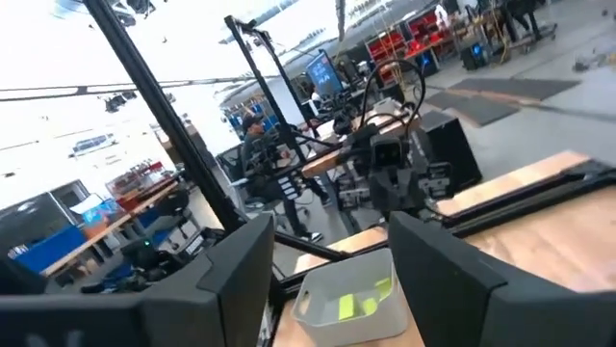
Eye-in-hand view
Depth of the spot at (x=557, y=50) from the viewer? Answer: 450.7 cm
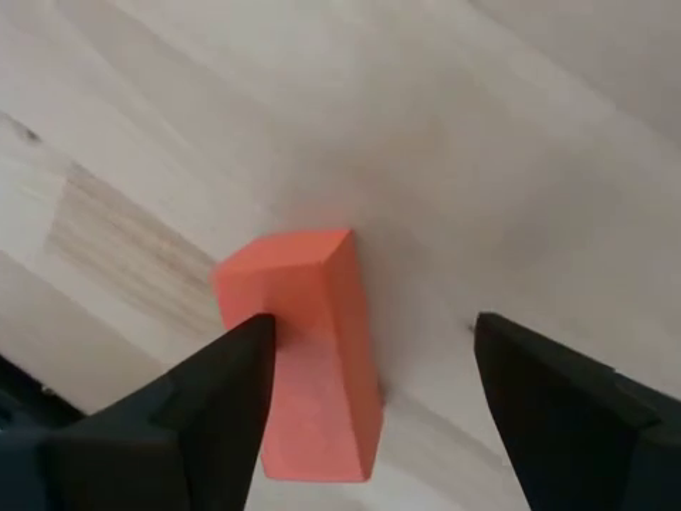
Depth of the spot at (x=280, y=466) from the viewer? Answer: 11.9 cm
